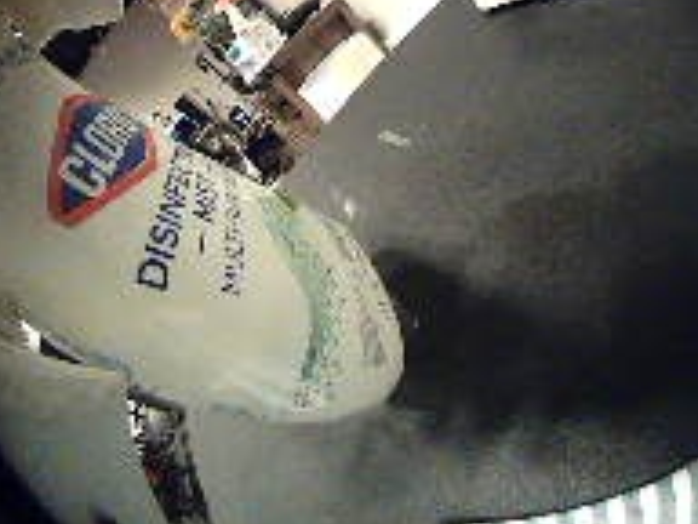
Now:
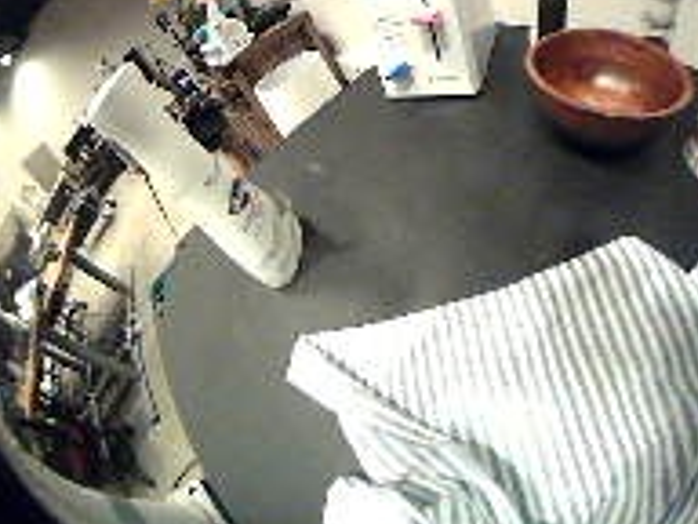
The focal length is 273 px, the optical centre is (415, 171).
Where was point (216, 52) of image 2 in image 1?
[250, 63]
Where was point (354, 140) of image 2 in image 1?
[450, 76]
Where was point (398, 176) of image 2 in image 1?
[574, 104]
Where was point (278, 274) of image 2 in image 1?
[343, 386]
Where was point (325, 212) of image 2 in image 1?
[430, 212]
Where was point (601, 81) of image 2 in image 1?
out of view
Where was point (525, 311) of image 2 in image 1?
out of view
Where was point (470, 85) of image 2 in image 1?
out of view
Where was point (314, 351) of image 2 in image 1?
out of view
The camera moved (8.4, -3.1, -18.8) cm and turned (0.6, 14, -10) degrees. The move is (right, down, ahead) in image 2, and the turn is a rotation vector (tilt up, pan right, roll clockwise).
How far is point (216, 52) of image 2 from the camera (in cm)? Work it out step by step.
In image 1: (250, 63)
Lens distortion: too large to triangulate
Estimated depth ≈ 93.1 cm
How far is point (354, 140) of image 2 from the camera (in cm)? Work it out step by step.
In image 1: (450, 76)
Lens distortion: small
Corrected for the turn = (450, 76) rotated by (-0.6, -14, 10) degrees = (399, 82)
Disparity in y = 82 - 140 = -58 px
Pixels from centre = 82 - 171 = -89 px
Depth = (focal length · move down - pixels from centre · move ahead) / disparity = (273 · (-3.1) - (-89) · (-18.8)) / (-58) = (-846.3 - 1673.2) / (-58) = -2519.5 / (-58) = 43.4 cm
